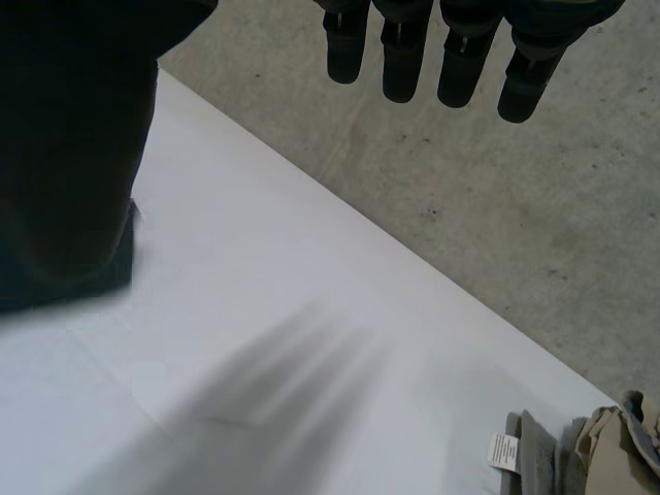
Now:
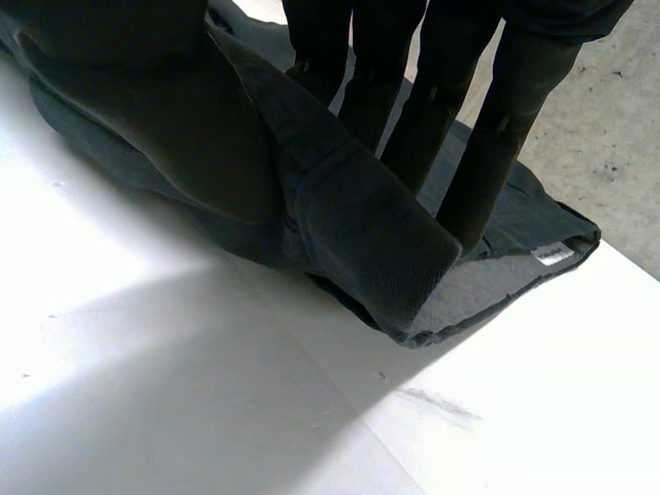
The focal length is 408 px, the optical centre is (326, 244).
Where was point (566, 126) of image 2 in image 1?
[398, 179]
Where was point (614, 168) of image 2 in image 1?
[434, 211]
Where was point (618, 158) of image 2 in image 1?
[435, 204]
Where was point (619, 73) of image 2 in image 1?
[428, 140]
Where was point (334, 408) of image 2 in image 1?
[155, 438]
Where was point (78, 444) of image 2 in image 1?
out of view
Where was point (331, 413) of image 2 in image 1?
[153, 441]
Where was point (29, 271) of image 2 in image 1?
out of view
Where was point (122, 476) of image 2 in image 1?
out of view
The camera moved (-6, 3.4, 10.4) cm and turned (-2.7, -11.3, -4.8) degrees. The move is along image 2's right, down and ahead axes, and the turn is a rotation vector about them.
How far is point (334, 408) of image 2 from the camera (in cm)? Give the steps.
In image 1: (155, 438)
Lens distortion: small
With the camera's turn undone = (155, 438) rotated by (2.7, 11.3, 4.8) degrees = (232, 393)
Shift in x = 232 - 334 = -102 px
Pixels from centre = 232 - 326 = -94 px
Depth = (focal length × move right - pixels from centre × move ahead) / shift = (408 × (-6) - (-94) × 10.4) / (-102) = (-2448 - (-977.6)) / (-102) = -1470.4 / (-102) = 14.4 cm
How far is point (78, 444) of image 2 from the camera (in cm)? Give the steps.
In image 1: out of view, so can't triangulate
Depth by eye ≈ 10.3 cm
